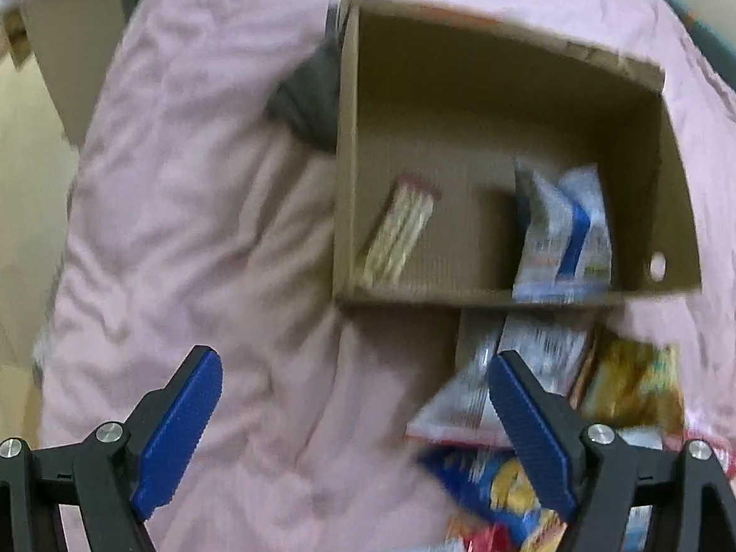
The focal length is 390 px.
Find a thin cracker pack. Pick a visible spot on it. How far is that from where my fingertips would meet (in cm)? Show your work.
Where the fingertips would meet: pixel (353, 351), depth ≈ 13.1 cm
Thin cracker pack: pixel (399, 233), depth ≈ 28.4 cm
Ahead = object depth - fingertip depth = 28.4 - 13.1 = 15.3 cm
Right of the fingertips ≈ 3.4 cm
Down from the fingertips ≈ -4.7 cm
Distance = √(ahead² + right² + down²) = √(15.3² + 3.4² + (-4.7)²) = 16.4 cm
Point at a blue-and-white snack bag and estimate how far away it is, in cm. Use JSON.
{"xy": [563, 236], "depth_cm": 26.3}
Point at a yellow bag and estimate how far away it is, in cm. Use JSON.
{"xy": [633, 384], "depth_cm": 22.0}
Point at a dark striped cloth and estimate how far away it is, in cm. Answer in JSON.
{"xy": [305, 97], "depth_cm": 33.0}
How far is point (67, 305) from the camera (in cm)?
23.2
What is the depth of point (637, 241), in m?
0.293
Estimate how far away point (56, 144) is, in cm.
90.1
